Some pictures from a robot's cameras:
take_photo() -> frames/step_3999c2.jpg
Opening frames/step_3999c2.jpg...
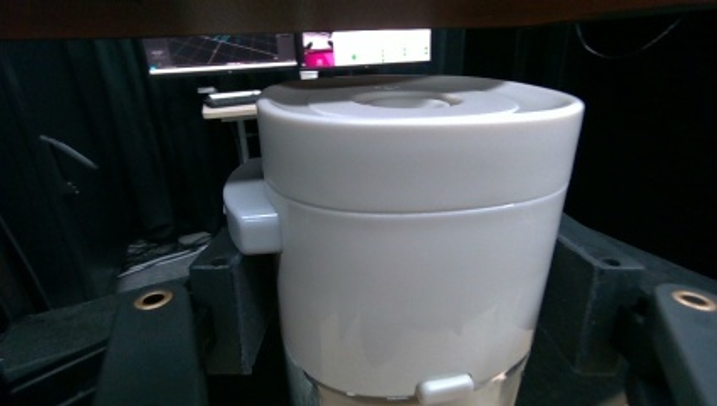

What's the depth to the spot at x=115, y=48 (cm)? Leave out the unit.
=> 156
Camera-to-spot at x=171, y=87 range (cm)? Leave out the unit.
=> 168
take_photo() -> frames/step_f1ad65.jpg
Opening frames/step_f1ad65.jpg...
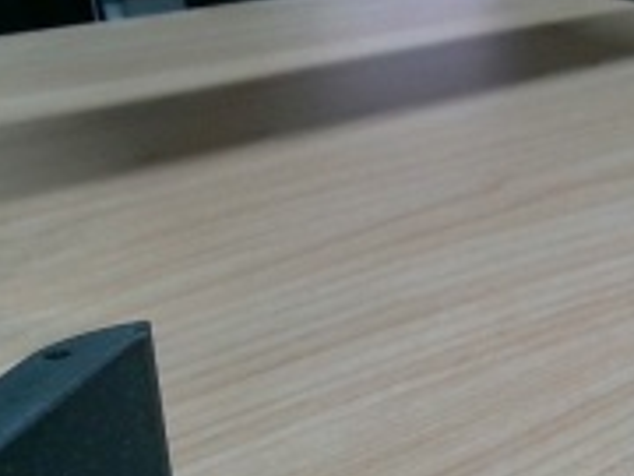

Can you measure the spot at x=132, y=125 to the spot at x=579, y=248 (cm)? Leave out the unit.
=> 28
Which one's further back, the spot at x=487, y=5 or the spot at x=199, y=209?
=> spot at x=487, y=5
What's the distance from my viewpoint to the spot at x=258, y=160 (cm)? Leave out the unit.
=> 41
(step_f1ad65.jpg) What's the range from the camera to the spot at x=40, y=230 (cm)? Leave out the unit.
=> 36
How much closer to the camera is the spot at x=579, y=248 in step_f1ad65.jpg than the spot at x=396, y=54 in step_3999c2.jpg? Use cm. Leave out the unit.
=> 144
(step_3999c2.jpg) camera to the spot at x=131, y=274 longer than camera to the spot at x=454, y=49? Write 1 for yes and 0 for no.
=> 0
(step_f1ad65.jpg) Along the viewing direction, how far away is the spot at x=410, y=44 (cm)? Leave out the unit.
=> 59
